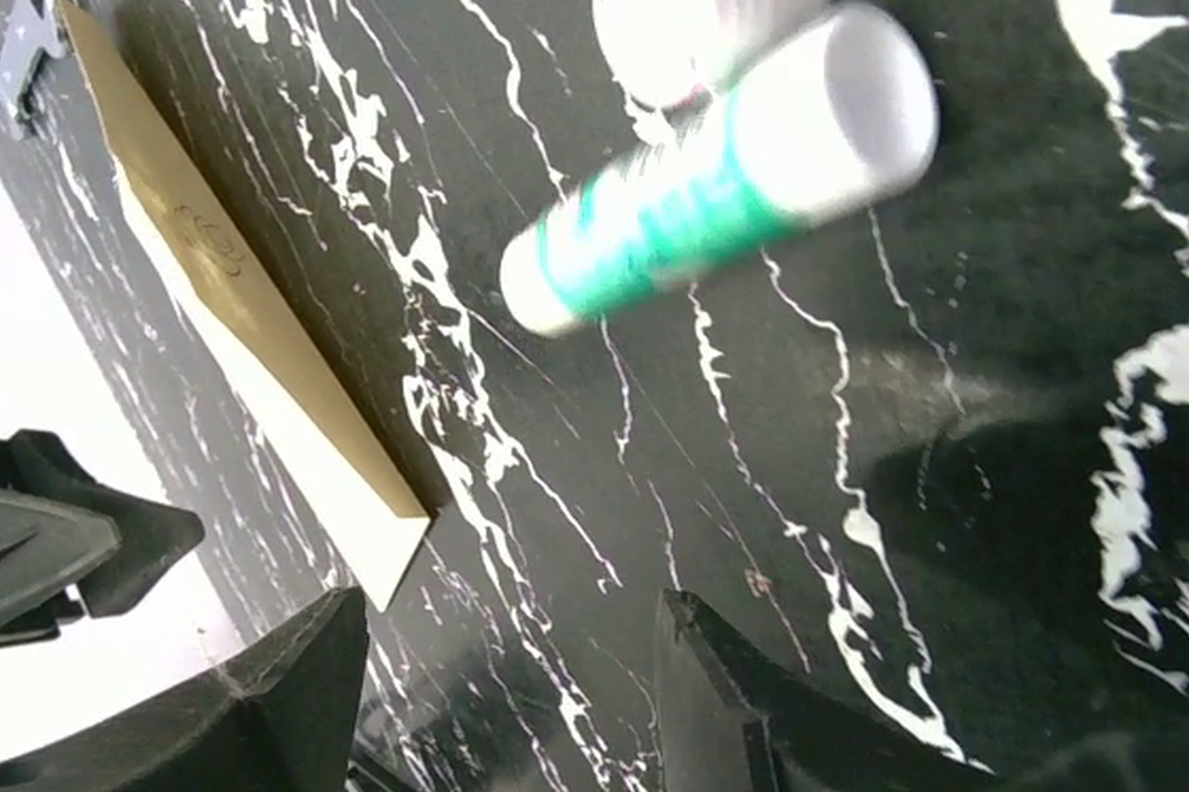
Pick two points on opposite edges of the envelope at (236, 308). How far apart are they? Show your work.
True size ~ 20.2 cm
Edges: (82, 73), (407, 568)
Apparent size = sqrt((407 - 82)**2 + (568 - 73)**2) = 592 px
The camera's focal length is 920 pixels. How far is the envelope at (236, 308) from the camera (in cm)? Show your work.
Depth = focal length * true size / apparent size = 920 * 20.2 / 592 = 31.4 cm
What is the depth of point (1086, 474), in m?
0.112
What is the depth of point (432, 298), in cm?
22.7
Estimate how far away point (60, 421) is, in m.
0.758
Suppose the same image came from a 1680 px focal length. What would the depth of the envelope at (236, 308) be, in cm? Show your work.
Depth = focal length * true size / apparent size = 1680 * 20.2 / 592 = 57.3 cm
